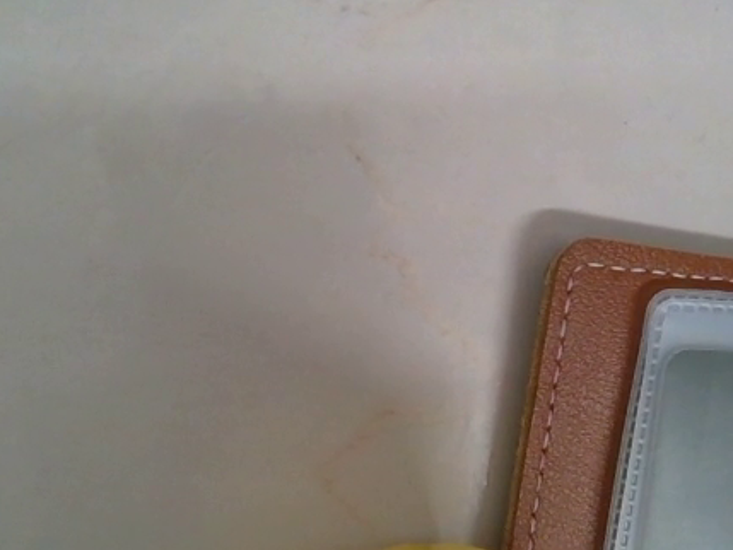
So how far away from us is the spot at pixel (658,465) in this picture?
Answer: 3.5 inches
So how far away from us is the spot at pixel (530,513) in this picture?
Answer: 3.2 inches
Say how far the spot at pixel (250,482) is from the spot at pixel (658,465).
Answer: 2.2 inches
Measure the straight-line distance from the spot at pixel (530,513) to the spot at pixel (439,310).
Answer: 1.2 inches
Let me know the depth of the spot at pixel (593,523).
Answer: 3.4 inches
